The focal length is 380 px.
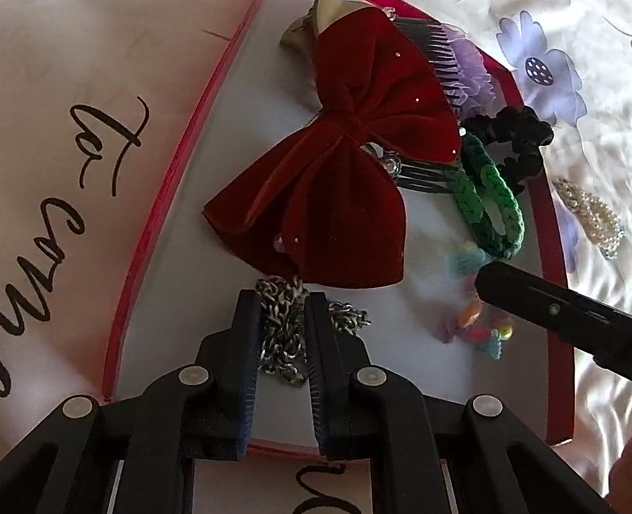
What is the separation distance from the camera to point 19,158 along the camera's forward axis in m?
0.113

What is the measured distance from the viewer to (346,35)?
0.148 meters

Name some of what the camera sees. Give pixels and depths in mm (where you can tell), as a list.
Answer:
- pearl brooch [591, 213]: 276 mm
- red-rimmed tray [151, 244]: 107 mm
- red velvet bow [337, 176]: 144 mm
- silver chain [281, 331]
- green braided band [492, 189]
- colourful bead bracelet [474, 325]

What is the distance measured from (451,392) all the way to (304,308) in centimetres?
9.4

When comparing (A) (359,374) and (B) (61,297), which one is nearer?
(A) (359,374)

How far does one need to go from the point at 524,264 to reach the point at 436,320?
0.274 ft

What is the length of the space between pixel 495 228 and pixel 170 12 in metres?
0.219

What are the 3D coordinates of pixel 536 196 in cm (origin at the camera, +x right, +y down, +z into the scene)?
(14.8, -3.5, 22.2)

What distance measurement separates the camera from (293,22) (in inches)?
8.06

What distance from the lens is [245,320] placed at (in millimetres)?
104

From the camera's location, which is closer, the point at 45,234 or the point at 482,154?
the point at 45,234

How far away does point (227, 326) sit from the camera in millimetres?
124

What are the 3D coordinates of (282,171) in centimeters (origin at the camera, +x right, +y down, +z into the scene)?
(-1.2, -3.1, 13.4)

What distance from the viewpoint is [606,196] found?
12.57 inches

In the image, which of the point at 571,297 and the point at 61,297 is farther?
the point at 571,297

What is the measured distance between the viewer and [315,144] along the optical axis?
0.463 ft

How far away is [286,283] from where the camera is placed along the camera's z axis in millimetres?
138

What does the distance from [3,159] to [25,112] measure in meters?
0.025
